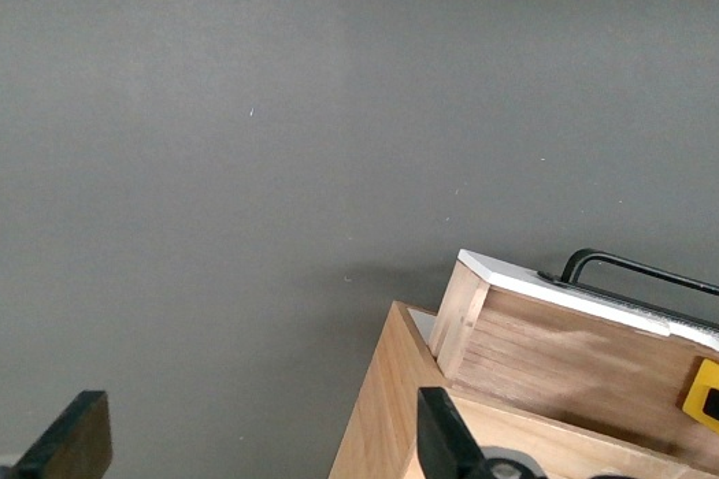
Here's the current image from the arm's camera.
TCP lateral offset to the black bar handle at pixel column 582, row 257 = right: 23 cm
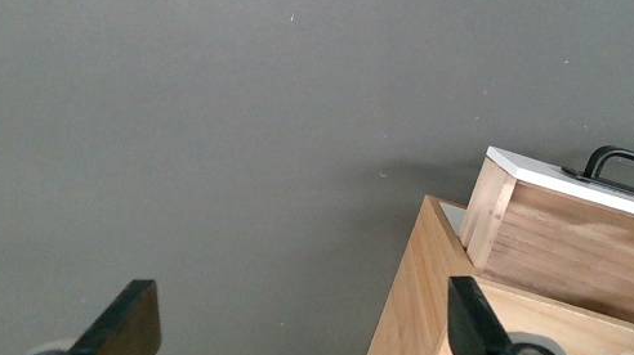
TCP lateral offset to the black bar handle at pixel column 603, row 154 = right: 23 cm
